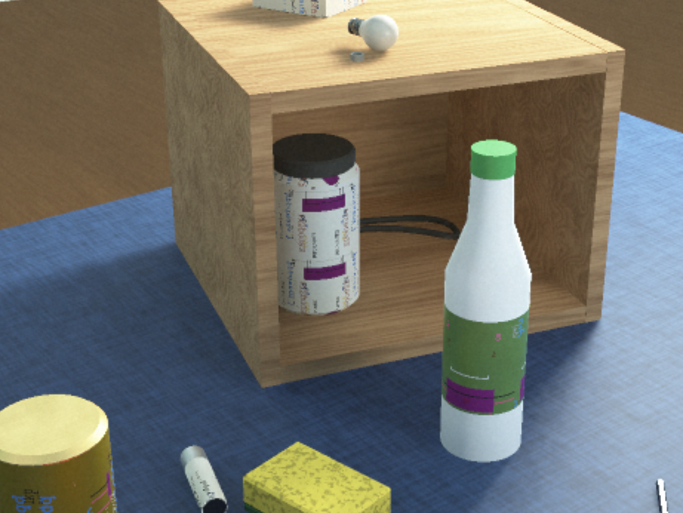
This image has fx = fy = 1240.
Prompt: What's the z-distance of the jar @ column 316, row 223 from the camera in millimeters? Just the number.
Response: 1020

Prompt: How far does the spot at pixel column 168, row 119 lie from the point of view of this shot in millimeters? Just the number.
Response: 1176

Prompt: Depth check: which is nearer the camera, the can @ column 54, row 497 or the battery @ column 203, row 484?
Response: can

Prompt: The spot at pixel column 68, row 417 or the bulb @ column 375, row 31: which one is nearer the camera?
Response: spot at pixel column 68, row 417

